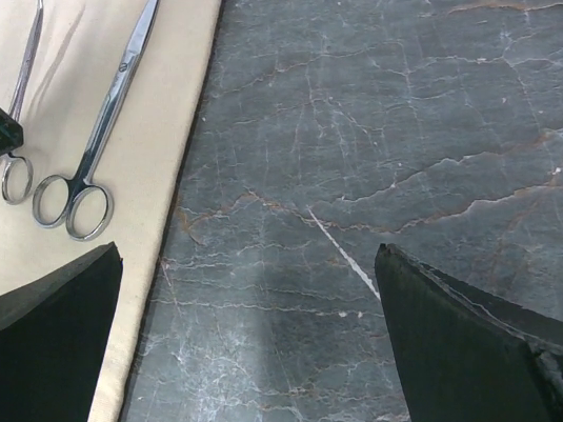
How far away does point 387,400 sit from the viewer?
7.19 inches

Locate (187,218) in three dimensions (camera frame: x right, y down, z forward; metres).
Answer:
(-0.047, 0.004, 0.226)

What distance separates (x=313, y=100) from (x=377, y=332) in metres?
0.112

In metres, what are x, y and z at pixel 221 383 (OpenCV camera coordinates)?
(-0.027, 0.076, 0.201)

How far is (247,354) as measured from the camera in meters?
0.202

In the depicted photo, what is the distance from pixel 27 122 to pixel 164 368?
0.569 feet

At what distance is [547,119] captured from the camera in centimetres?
19.4

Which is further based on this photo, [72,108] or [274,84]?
[72,108]

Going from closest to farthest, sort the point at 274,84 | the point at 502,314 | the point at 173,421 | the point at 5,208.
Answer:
the point at 502,314, the point at 173,421, the point at 274,84, the point at 5,208

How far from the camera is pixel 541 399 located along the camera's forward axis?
68 millimetres

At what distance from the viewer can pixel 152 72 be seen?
25.1 centimetres

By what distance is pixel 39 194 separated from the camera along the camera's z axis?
0.251m

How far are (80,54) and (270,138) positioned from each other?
14.0cm

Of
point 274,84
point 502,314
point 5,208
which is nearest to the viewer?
point 502,314

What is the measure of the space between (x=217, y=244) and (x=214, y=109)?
73mm

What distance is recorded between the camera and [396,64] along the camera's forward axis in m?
0.218

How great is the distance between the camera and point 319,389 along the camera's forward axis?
0.190 metres

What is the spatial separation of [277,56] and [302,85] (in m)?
0.024

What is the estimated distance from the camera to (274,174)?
0.220 m

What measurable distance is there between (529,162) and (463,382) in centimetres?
13.1

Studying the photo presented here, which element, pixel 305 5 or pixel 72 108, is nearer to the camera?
pixel 305 5

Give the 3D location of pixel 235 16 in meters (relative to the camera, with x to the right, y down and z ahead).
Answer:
(-0.026, -0.109, 0.251)

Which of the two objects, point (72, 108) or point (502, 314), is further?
point (72, 108)
